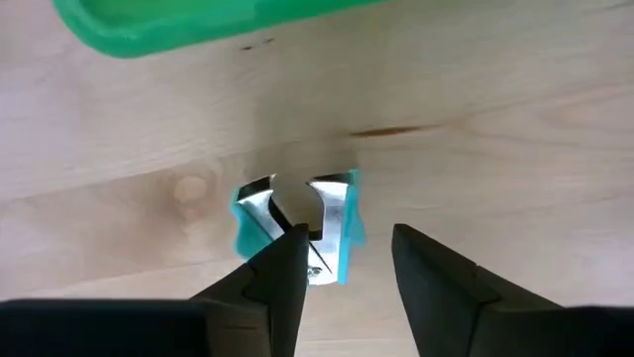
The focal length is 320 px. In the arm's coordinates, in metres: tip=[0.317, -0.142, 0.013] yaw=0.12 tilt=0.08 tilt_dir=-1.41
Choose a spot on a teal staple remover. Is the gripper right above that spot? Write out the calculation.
Teal staple remover: at (332, 223)
Where the gripper would land: (346, 216)
Gap right in the image: about -0.005 m
Gap up in the image: about -0.002 m
Image right, in the arm's axes = (cos(yaw), sin(yaw)) = (cos(0.12), sin(0.12)) = (0.993, 0.120)
Image up, in the arm's axes = (-sin(yaw), cos(yaw)) = (-0.120, 0.993)
Move = gap right * image right + gap up * image up = -0.005 * (0.993, 0.120) + (-0.002) * (-0.120, 0.993) = (-0.005, -0.003) m
Target = tip + move = (0.317, -0.142) + (-0.005, -0.003) = (0.312, -0.145) m
Length of the move = sqrt((-0.005)^2 + (-0.003)^2) = 0.006 m
Lined up (within 0.02 m)? 0.006 < 0.02, so yes
